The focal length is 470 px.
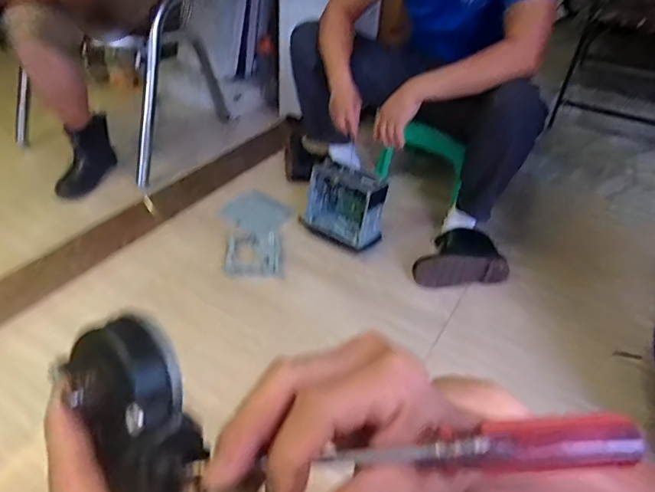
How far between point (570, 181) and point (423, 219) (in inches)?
19.37

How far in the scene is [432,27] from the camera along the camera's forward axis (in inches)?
44.29

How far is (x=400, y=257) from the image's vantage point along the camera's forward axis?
1.21 metres

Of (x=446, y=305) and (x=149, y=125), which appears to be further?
(x=149, y=125)

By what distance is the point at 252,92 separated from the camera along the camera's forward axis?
5.480ft

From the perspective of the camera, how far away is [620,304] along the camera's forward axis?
1099 millimetres

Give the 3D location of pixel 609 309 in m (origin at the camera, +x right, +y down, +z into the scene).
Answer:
(0.647, 0.147, 1.081)

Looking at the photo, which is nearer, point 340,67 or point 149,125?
point 340,67

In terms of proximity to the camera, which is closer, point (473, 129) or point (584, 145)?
point (473, 129)

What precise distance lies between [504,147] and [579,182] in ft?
1.36

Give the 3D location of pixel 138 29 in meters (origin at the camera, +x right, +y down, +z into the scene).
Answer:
(-0.491, -0.562, 1.225)

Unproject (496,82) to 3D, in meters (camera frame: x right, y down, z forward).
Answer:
(0.352, -0.341, 0.982)

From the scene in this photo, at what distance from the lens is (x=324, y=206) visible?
1.24m

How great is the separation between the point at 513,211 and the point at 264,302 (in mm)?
879

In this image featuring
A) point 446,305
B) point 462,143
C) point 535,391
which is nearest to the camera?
point 535,391

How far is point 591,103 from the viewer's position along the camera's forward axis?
1.42 meters

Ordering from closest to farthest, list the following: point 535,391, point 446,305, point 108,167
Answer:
point 535,391, point 446,305, point 108,167

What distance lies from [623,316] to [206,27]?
1565 mm

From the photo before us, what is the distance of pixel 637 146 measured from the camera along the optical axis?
1440 millimetres

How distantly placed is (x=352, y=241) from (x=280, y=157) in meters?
0.42

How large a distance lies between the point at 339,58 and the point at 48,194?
87.6cm

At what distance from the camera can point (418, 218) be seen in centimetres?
128.0

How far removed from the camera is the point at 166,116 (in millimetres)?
1818
